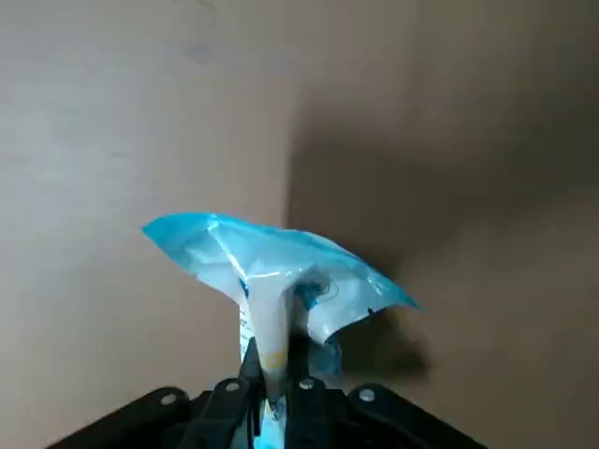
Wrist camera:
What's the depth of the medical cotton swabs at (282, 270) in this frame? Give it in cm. 12.4
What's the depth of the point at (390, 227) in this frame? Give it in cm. 17.4
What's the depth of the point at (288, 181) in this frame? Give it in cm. 16.5
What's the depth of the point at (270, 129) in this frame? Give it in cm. 15.4
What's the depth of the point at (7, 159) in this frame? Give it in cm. 16.4
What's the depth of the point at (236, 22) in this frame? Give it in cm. 13.6
